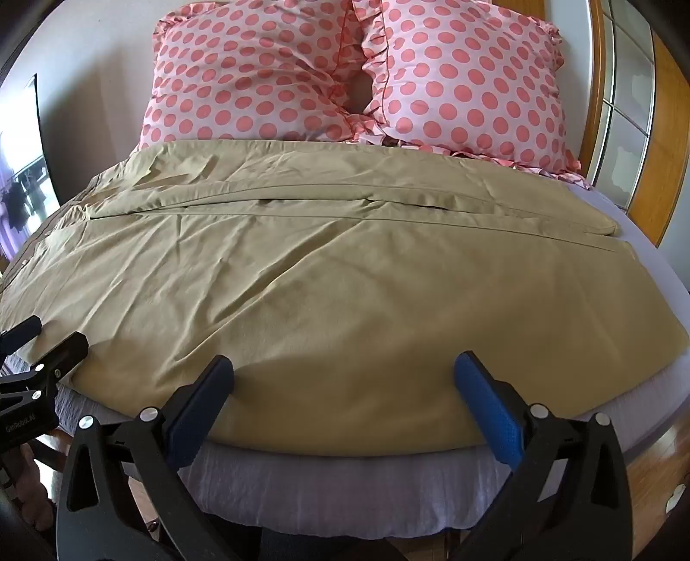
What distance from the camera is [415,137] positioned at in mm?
365

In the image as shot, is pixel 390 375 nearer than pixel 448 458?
No

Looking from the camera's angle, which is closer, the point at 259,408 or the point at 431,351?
the point at 259,408

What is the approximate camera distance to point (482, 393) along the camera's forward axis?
84 mm

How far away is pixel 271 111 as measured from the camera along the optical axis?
357 mm

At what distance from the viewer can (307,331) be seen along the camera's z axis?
13.7 cm

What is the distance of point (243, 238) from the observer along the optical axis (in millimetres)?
199

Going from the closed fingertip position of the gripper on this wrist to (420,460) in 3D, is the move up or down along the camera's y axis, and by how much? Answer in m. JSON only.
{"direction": "down", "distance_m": 0.038}

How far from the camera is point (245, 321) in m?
0.14

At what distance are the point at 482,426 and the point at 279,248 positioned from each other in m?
0.17

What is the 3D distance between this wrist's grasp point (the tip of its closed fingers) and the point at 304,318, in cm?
3.2

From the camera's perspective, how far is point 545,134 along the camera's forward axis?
30.5 centimetres

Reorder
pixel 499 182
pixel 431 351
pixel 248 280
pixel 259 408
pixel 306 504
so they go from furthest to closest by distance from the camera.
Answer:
pixel 499 182, pixel 248 280, pixel 431 351, pixel 259 408, pixel 306 504

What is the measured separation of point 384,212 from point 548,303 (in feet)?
0.50

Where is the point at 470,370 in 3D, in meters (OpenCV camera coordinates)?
(0.052, 0.037, 0.098)

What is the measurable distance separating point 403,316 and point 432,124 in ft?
1.13

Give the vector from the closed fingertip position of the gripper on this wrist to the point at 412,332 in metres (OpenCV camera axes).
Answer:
(0.035, -0.010, 0.007)

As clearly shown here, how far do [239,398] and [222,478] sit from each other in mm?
40

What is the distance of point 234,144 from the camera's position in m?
0.35

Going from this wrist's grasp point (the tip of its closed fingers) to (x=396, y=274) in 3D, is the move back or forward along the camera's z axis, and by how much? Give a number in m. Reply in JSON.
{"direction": "forward", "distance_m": 0.038}

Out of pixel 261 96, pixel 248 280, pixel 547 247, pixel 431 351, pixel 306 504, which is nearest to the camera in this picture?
pixel 306 504

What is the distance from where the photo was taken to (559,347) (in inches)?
4.76

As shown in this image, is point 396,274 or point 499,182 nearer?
point 396,274

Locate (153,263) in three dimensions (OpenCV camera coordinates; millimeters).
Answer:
(-157, -14, 178)

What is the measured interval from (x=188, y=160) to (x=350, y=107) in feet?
1.10

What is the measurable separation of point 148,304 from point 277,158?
276 mm

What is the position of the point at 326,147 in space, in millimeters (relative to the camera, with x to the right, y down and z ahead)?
(-27, -197, 357)
